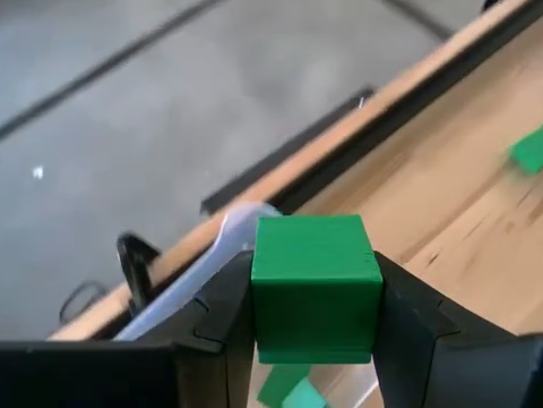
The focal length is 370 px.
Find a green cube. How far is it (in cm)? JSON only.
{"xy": [316, 282], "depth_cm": 8.4}
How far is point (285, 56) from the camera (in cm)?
155.0
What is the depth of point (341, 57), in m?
1.517
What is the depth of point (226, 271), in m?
0.090
